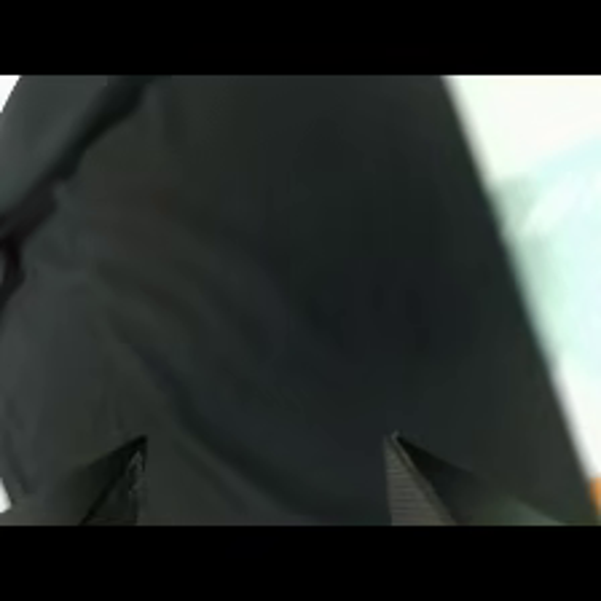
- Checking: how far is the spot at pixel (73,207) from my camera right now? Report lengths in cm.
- Around 46.2cm
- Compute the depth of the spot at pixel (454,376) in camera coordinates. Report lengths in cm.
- Around 26.2cm
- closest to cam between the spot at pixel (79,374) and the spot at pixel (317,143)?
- The spot at pixel (317,143)
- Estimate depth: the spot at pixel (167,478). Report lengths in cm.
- Around 44.4cm
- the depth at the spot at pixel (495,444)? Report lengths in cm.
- Around 25.4cm
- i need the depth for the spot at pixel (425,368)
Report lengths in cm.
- Around 27.1cm
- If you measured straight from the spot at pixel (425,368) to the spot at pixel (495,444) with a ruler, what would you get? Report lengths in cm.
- Around 4.2cm
